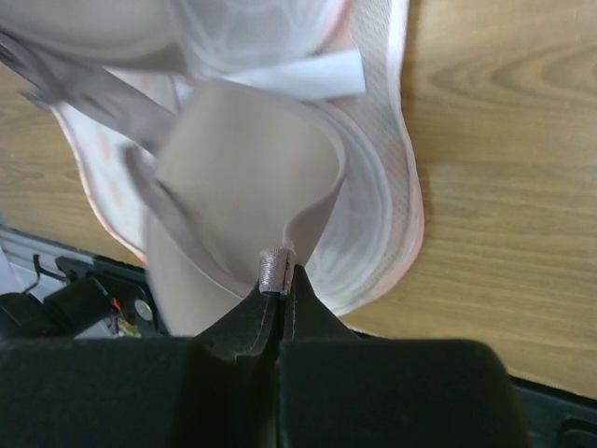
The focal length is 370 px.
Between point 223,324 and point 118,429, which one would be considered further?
point 223,324

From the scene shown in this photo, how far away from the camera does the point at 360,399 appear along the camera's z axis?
0.030 meters

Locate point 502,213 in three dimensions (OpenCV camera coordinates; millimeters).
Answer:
(112, -7, 203)

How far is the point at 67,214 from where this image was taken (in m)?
0.462

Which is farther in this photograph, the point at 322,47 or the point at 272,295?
the point at 322,47

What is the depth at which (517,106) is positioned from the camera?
7.04 inches

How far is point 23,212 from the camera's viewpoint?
0.529 m

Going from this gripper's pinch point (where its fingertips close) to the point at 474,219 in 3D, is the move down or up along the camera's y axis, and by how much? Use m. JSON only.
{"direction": "up", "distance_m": 0.023}

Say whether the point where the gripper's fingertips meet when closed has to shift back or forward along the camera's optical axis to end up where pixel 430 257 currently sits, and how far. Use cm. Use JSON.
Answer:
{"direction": "forward", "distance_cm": 8.6}

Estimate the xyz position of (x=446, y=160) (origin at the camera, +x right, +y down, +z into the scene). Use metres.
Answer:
(0.082, -0.037, 0.206)

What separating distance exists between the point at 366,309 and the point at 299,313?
7.84 inches

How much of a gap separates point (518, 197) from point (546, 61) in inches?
2.64

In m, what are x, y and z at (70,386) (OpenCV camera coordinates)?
(-0.020, 0.014, 0.031)

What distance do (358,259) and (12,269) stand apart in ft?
2.261

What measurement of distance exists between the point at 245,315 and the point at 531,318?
0.660ft

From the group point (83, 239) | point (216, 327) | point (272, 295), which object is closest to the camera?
point (216, 327)

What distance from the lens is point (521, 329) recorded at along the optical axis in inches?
8.84

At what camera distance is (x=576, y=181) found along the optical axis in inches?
7.06

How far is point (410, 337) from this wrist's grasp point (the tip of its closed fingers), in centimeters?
16.7

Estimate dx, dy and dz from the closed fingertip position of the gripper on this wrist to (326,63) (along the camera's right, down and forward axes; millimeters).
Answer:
(20, -109, 52)

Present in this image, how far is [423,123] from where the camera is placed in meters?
0.204

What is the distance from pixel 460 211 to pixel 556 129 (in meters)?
0.062

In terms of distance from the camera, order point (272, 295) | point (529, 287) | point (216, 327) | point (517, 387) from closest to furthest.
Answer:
1. point (216, 327)
2. point (272, 295)
3. point (529, 287)
4. point (517, 387)

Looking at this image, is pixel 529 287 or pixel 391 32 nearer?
pixel 391 32

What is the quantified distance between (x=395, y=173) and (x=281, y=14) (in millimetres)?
109

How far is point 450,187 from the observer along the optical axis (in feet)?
0.693

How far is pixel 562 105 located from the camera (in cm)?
17.0
